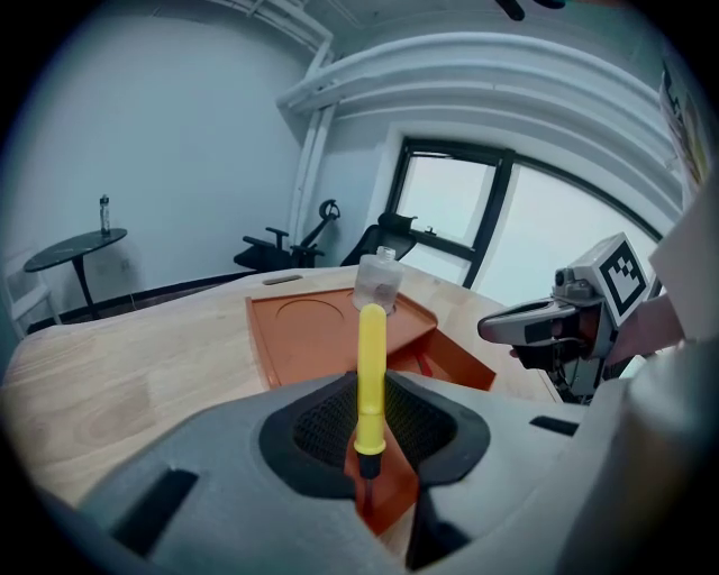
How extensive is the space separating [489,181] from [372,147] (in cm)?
99.6

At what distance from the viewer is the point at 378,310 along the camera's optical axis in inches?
4.13

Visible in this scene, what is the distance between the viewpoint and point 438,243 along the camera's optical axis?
52.53 inches

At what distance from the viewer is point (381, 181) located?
129.6 cm

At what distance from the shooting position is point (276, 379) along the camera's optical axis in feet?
0.361

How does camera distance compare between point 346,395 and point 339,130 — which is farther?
point 339,130

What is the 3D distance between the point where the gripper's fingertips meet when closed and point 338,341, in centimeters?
7.0

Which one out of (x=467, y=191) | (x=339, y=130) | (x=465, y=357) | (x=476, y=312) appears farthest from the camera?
(x=339, y=130)

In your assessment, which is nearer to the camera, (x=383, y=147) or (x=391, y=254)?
(x=391, y=254)

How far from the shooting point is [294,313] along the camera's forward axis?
19.5 centimetres

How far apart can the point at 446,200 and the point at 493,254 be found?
1.929ft

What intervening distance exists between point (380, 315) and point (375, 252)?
1.135 metres

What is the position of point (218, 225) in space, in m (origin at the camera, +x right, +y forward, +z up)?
(-1.397, 1.285, 0.601)

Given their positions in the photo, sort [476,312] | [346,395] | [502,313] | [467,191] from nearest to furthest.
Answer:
1. [346,395]
2. [502,313]
3. [476,312]
4. [467,191]

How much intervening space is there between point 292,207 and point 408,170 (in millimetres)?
1202

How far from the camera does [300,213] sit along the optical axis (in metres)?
1.527

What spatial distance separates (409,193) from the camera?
1.425 m

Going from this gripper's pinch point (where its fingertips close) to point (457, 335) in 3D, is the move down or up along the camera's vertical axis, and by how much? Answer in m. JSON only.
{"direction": "down", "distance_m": 0.063}

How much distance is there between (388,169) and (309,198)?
774 millimetres

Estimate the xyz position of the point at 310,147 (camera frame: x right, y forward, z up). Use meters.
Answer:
(-0.514, 1.325, 1.351)

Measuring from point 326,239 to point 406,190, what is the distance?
0.918 metres

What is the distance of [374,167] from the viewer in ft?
4.077

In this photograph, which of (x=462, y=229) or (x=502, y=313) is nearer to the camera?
(x=502, y=313)

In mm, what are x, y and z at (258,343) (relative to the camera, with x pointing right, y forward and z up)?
(-92, 131, -49)

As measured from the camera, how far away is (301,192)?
1.479m

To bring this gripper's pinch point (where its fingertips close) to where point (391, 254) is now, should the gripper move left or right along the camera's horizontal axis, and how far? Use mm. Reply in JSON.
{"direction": "right", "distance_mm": 30}

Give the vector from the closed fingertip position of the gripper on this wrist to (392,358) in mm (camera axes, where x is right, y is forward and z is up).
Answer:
(36, 139, -57)
